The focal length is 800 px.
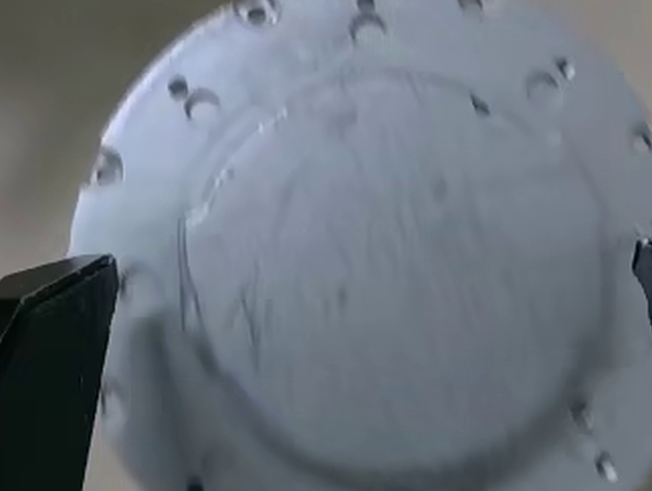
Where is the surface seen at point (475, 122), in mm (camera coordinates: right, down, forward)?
(22, -18, 113)

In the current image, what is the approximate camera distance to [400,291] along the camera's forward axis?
100 millimetres

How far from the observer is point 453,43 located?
0.384 ft

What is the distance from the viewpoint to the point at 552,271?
0.10m

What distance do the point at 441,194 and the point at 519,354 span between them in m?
0.02

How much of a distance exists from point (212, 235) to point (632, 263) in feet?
0.19

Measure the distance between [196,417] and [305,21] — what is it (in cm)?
5.9

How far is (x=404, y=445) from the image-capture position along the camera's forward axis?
10.0 cm

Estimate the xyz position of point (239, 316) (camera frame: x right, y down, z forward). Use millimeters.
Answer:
(-12, 10, 106)

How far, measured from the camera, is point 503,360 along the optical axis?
0.330 ft

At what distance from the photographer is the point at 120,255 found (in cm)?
10.7

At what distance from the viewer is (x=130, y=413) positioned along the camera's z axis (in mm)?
109

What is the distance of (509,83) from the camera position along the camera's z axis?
0.12 meters

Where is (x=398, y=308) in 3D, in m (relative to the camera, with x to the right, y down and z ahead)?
(0.009, 0.008, 0.100)

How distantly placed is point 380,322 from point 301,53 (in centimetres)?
4.2

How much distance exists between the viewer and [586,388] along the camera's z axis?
0.10m

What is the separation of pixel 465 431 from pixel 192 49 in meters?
0.07
